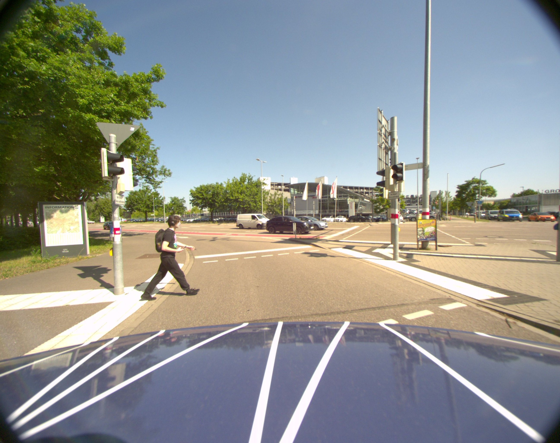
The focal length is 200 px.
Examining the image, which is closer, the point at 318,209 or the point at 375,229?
the point at 375,229

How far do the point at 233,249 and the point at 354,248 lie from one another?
262 inches

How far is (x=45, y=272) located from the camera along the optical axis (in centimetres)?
634

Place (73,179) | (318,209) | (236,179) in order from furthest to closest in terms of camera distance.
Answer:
(318,209) > (236,179) > (73,179)

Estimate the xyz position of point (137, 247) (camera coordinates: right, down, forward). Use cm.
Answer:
(-920, 152, 1260)

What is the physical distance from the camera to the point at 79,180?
1159 cm

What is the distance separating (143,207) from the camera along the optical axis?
74.8m

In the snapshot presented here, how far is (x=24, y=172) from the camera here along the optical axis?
7.95 m

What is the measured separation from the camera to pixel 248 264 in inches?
295

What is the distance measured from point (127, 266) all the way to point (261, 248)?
6.08 metres

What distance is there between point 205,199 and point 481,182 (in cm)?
6428

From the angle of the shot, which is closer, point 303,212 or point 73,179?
point 73,179

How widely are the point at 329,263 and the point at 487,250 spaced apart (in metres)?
6.88

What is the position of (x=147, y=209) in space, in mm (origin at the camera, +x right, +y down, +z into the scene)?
(-51023, -5582, 74933)

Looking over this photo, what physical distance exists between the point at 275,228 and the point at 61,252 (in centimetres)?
1335

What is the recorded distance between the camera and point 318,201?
195 ft

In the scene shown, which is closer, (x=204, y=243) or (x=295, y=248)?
(x=295, y=248)

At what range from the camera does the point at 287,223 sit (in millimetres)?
17233

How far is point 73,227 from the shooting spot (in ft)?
27.6

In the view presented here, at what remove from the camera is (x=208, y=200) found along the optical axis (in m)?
53.4

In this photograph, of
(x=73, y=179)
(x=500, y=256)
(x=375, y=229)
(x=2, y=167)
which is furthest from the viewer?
(x=375, y=229)

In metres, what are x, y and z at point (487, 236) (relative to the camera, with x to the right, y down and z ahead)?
(13.24, 0.81, 12.61)

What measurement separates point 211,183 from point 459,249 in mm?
54484
